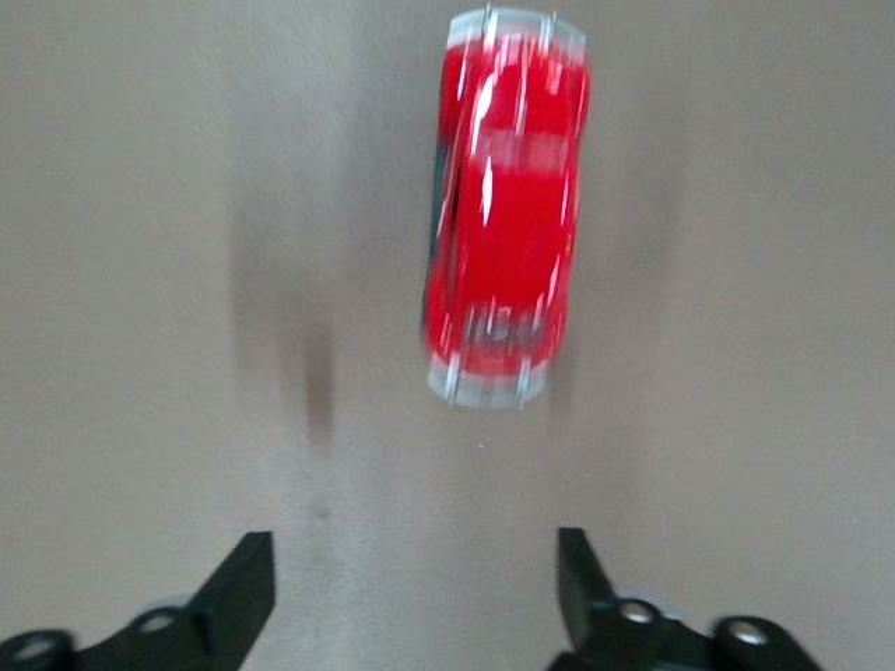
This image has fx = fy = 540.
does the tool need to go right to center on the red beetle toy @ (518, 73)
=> Yes
